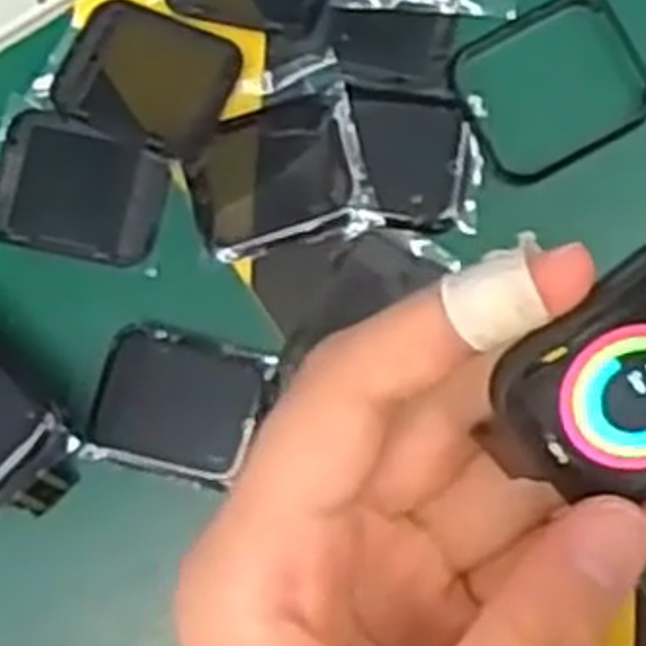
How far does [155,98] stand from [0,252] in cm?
5.1

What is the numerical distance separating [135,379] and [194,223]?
0.039 meters

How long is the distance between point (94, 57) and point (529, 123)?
10.5cm

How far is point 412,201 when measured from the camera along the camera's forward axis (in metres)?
0.298

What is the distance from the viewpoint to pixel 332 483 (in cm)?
20.2

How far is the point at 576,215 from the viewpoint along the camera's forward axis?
296 mm

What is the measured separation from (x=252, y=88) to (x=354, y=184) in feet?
0.112

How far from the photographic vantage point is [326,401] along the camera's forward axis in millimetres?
200

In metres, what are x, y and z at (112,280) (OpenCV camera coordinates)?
(-0.049, -0.010, 0.305)

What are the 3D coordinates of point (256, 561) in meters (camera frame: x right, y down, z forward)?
(-0.010, 0.037, 0.203)

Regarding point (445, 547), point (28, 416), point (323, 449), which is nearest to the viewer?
point (323, 449)

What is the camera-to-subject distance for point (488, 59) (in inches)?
11.72

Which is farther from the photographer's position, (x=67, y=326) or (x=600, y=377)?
(x=67, y=326)

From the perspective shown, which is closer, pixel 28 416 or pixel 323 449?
pixel 323 449

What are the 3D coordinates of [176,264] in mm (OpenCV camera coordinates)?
(-34, -14, 305)

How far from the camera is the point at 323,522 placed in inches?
8.03

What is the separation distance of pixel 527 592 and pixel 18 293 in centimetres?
15.9

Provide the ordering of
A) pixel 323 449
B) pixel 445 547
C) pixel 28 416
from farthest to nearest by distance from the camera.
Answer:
pixel 28 416, pixel 445 547, pixel 323 449

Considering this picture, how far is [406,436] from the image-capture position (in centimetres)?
21.7

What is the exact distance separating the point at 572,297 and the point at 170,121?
14.1 cm

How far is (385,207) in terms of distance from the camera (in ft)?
0.977

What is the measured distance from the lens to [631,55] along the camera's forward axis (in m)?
0.297
